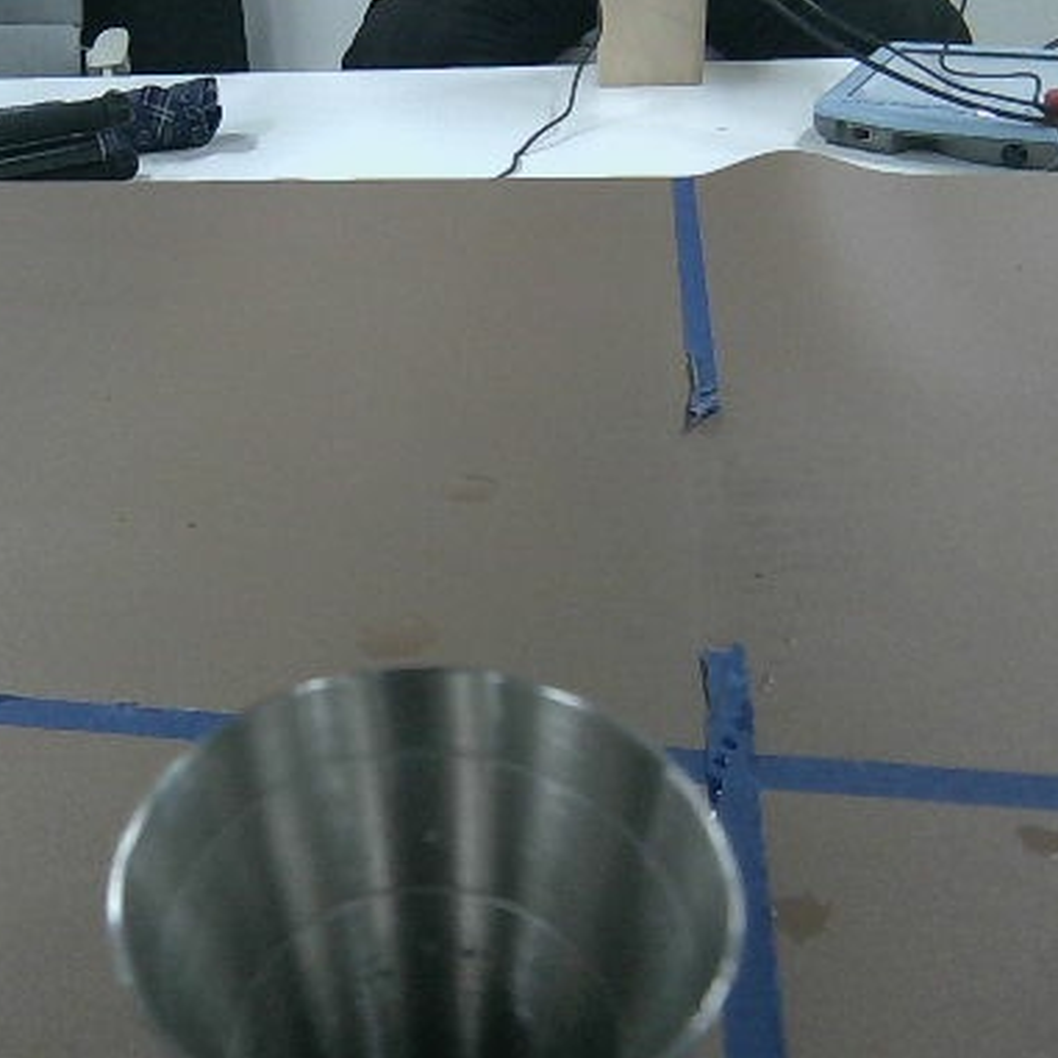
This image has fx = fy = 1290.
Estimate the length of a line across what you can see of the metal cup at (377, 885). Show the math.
Actual size ≈ 5.2 cm
Edges: (106, 885), (740, 885)
Size in pixels = 740 - 106 = 634 px
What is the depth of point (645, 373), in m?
0.43
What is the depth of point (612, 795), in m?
0.12
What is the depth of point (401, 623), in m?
0.32
